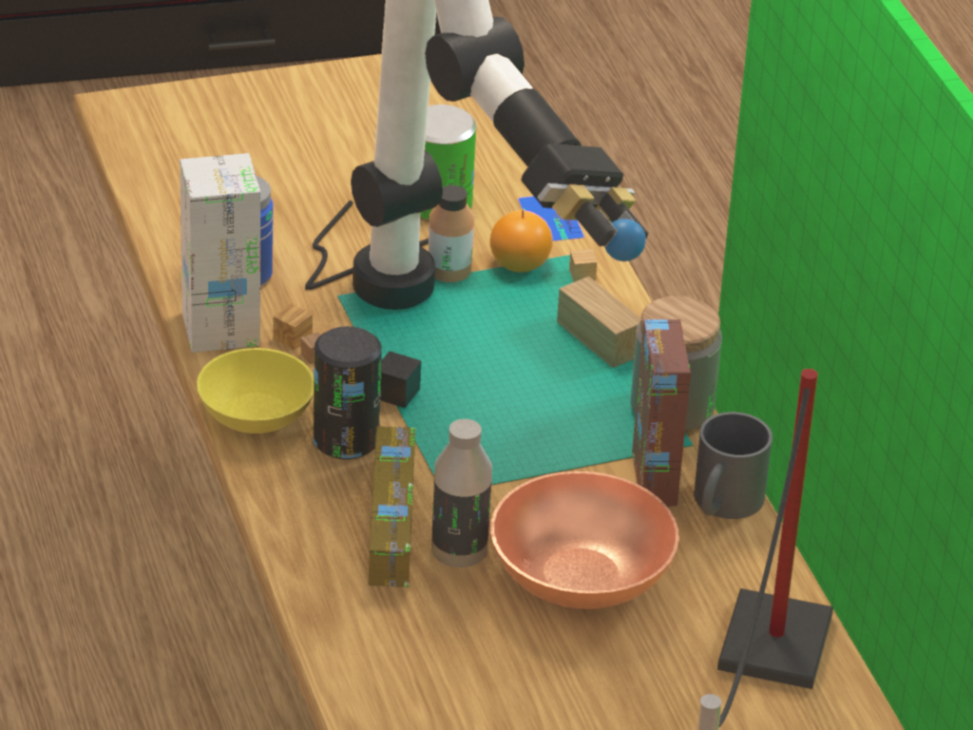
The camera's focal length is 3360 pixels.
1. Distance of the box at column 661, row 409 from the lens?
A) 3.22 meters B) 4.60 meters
A)
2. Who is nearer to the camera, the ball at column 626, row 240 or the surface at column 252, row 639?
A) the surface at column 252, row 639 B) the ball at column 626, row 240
B)
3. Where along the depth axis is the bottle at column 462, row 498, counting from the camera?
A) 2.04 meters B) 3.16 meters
B)
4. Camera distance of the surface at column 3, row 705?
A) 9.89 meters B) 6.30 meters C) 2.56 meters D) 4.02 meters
D)
